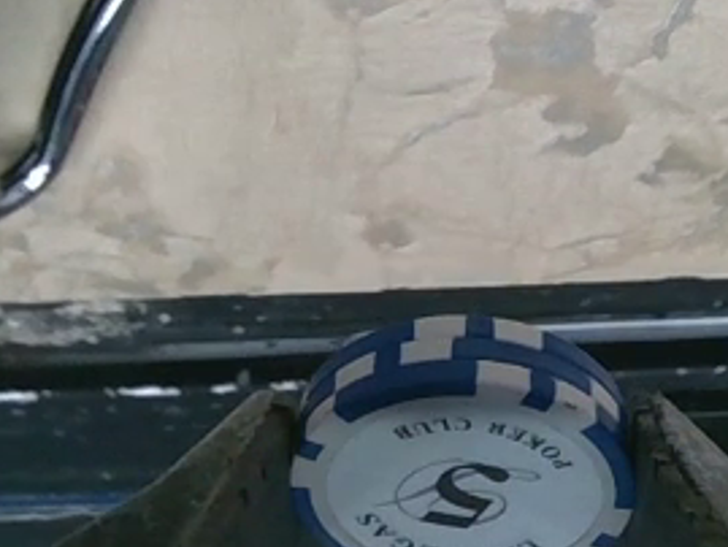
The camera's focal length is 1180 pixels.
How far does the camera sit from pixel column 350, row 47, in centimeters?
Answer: 28
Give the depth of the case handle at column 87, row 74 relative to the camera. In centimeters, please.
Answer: 28
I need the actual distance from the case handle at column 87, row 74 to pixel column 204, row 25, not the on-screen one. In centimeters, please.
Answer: 3
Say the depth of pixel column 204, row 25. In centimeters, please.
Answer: 28
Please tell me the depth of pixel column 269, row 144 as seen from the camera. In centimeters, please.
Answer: 30
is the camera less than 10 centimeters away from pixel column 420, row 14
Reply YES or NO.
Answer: NO
